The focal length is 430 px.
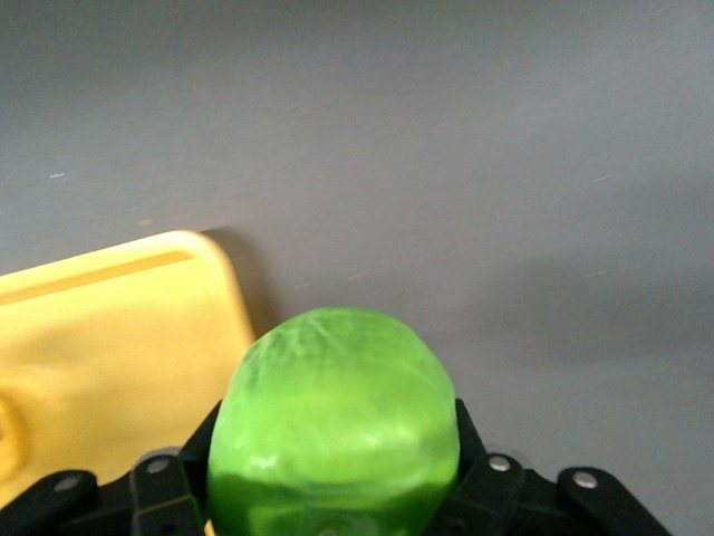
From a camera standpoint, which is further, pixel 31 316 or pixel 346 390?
pixel 31 316

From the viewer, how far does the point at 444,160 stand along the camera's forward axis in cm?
28.5

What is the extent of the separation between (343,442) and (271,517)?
24 millimetres

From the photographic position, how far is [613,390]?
0.30 metres

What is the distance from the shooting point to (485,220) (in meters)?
0.29

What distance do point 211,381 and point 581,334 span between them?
0.28 m

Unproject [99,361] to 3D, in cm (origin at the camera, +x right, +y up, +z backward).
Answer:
(-21.7, -7.6, -35.7)

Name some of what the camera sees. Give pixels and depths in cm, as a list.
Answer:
- tray (135, 336): 34.7 cm

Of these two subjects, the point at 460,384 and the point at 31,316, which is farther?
the point at 31,316

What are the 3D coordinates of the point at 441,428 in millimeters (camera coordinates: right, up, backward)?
(22, -42, -114)

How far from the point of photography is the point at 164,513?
0.09 metres

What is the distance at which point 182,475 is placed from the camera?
0.366 feet

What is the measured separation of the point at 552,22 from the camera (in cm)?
25.8

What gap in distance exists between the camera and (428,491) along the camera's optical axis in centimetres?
10.6

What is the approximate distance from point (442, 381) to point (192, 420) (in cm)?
29.1

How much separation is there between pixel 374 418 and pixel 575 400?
254mm

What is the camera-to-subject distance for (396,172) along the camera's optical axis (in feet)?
0.95
